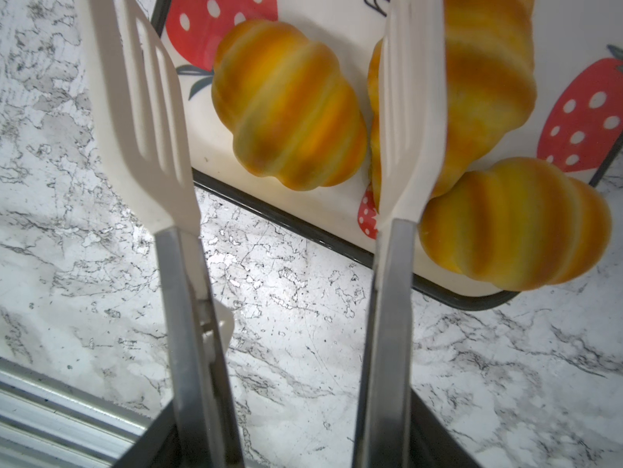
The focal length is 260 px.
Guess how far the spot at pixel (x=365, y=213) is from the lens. 174 millimeters.
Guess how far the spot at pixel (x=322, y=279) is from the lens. 188 millimeters.
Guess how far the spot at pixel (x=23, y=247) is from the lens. 166 millimeters.
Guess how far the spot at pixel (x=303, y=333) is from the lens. 197 millimeters.
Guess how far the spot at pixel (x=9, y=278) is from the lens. 170 millimeters.
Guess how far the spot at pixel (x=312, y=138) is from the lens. 120 millimeters.
